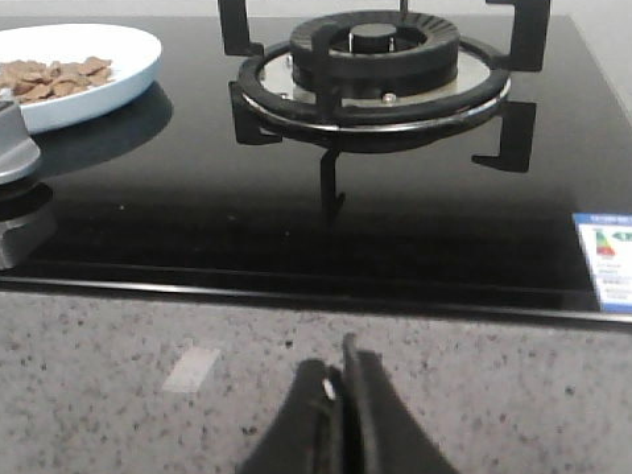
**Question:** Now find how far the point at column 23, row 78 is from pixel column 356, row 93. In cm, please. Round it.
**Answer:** 22 centimeters

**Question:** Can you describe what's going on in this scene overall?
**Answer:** A glossy black gas hob is set into a speckled stone countertop, with a round burner and pan supports near the top of the view. On the left, a pale dish holds some brown pieces that look like food, next to part of a silvery object. A dark, blurry gripper pokes in from the bottom edge, and a label is stuck to the hob on the right.

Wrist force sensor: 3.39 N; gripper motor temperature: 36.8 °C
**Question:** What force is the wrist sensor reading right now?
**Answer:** 3.39 N

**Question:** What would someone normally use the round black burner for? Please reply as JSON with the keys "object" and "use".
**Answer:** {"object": "gas burner", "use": "heating pots and pans to cook food"}

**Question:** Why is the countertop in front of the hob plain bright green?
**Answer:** It isn't green; the countertop is a speckled greyish stone.

